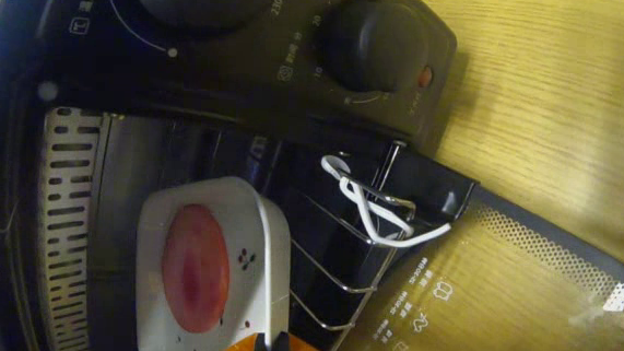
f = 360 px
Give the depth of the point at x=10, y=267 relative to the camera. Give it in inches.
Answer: 3.0 inches
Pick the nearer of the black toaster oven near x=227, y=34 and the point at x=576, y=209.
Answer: The black toaster oven near x=227, y=34
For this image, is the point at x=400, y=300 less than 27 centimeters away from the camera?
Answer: Yes
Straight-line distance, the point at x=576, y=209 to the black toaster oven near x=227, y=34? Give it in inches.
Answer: 6.3 inches
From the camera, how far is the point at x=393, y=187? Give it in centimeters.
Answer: 15.6 centimeters
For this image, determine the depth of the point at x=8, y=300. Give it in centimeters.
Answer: 7.8 centimeters
